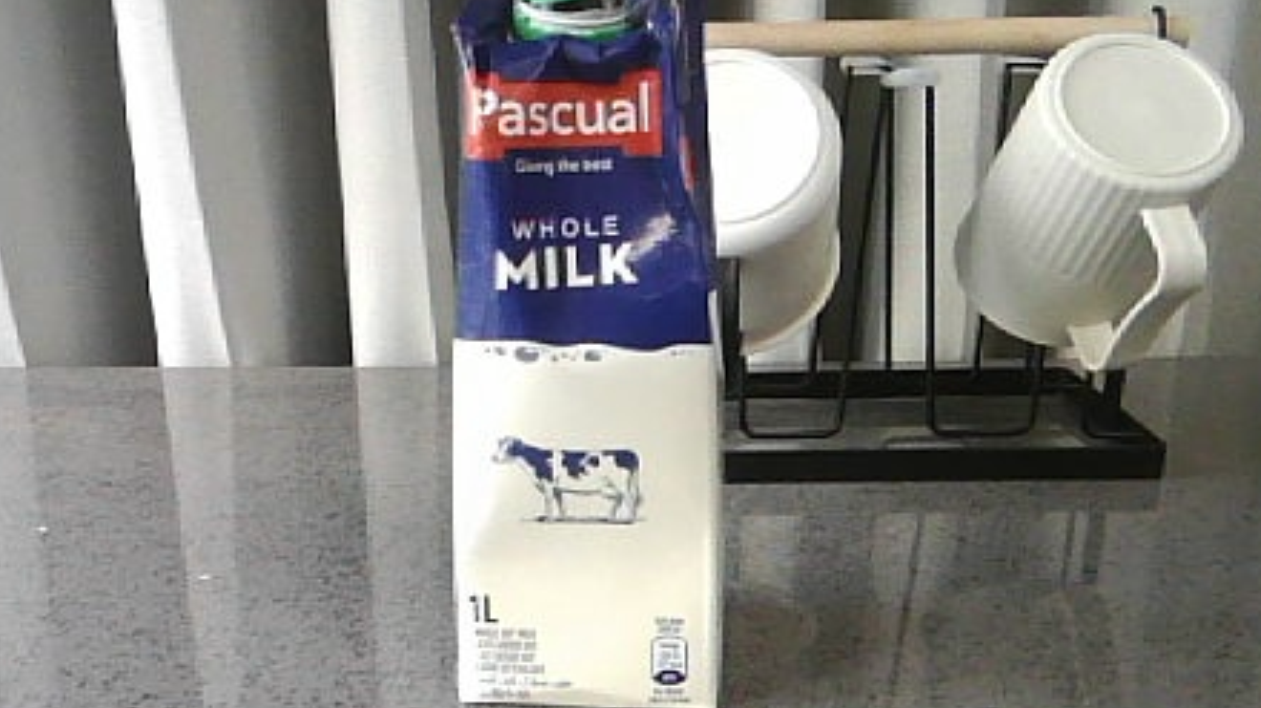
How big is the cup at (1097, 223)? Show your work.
True span ≈ 11.9 cm
Edges: (1036, 342), (1186, 52)
Span in the image = √((1186 - 1036)² + (342 - 52)²) = 326 px
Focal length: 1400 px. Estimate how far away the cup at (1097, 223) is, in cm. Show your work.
Depth = focal length · true span / span in the image = 1400 · 11.9 / 326 = 51.1 cm
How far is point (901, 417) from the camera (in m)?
0.646
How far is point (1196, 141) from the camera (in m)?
0.498
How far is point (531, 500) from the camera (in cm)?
38.0
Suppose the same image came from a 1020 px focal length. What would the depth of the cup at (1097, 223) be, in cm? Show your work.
Depth = focal length · true span / span in the image = 1020 · 11.9 / 326 = 37.2 cm
